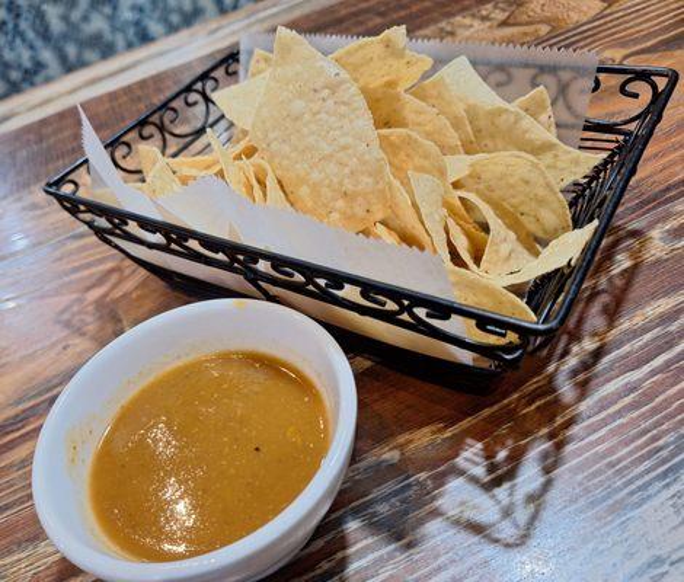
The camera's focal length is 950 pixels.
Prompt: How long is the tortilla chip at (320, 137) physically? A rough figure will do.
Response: around 3 inches

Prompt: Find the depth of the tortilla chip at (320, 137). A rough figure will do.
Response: around 15 inches

